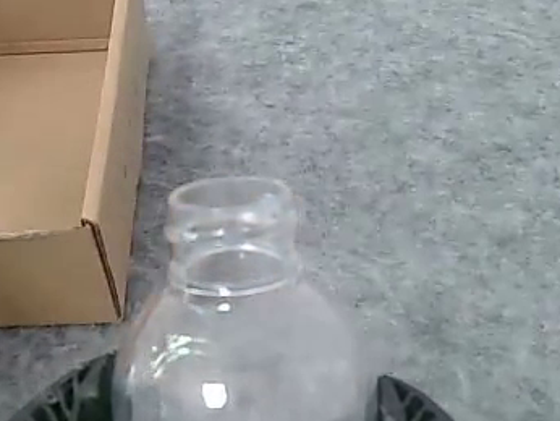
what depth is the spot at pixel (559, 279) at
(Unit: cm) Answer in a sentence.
The range from the camera to the spot at pixel (559, 279) is 24.5 cm.
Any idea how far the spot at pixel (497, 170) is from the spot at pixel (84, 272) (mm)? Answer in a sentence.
Between the spot at pixel (497, 170) and the spot at pixel (84, 272), the distance is 155 mm.
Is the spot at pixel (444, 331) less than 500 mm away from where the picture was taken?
yes
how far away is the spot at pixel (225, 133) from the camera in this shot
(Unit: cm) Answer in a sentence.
Along the camera's viewing axis, the spot at pixel (225, 133) is 30.0 cm out.
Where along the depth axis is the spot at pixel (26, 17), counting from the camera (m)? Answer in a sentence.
Relative to the camera, the spot at pixel (26, 17) sits at a depth of 0.327 m.
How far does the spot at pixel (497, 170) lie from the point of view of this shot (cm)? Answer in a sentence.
In this image, the depth of the spot at pixel (497, 170) is roughly 27.8 cm.
